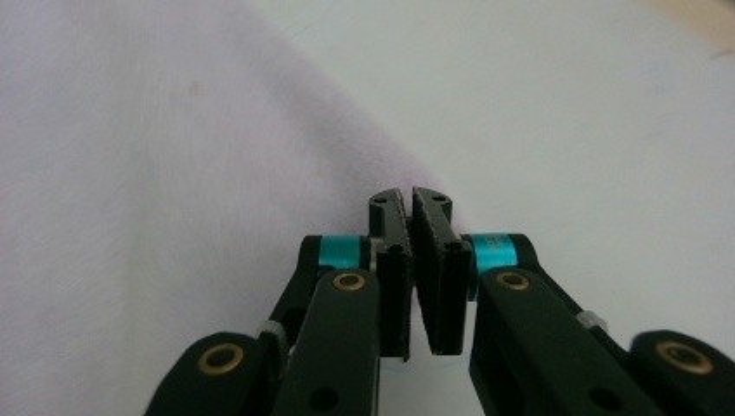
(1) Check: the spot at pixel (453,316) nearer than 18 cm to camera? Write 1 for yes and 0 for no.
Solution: 1
